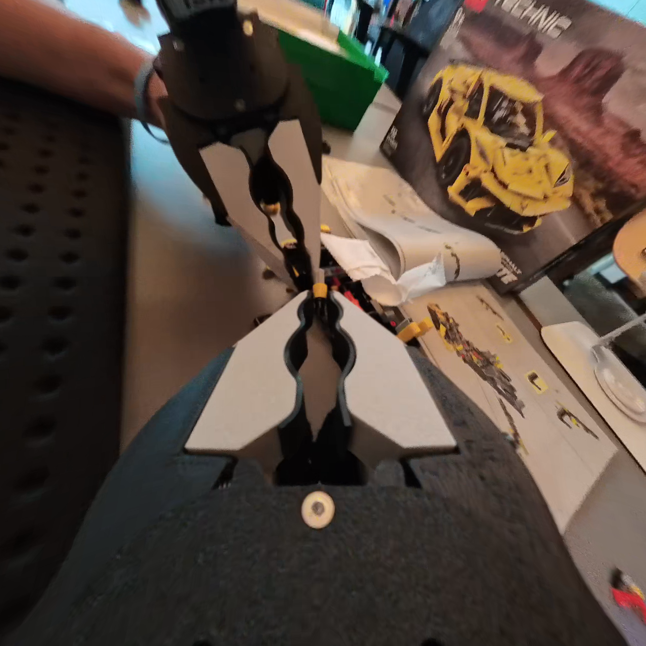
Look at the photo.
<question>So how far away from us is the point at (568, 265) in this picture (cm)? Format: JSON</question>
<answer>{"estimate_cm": 182.9}</answer>
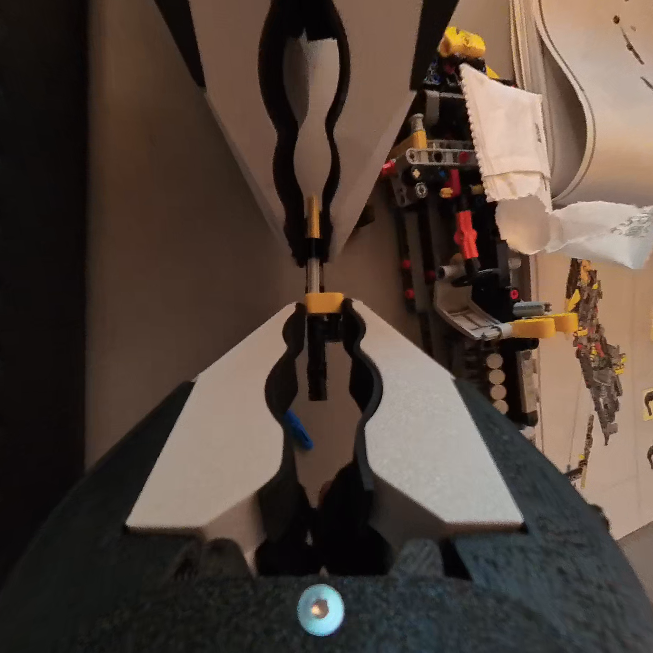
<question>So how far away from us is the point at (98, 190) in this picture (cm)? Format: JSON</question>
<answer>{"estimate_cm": 15.4}</answer>
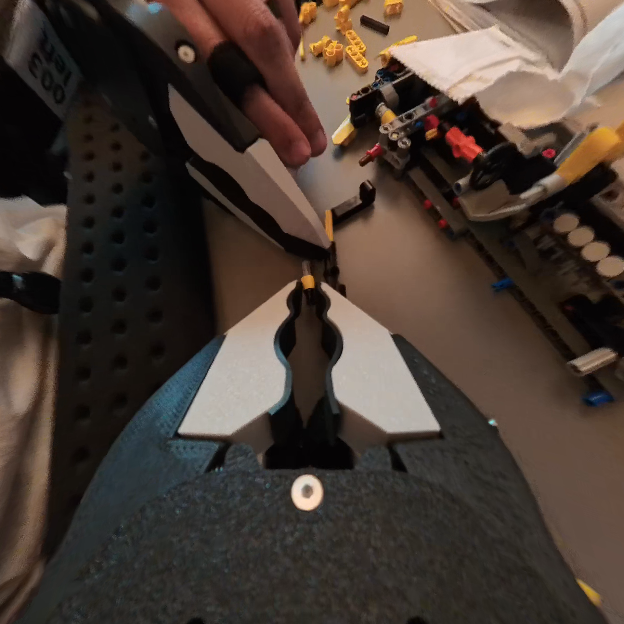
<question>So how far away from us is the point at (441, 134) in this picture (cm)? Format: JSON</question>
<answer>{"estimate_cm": 15.2}</answer>
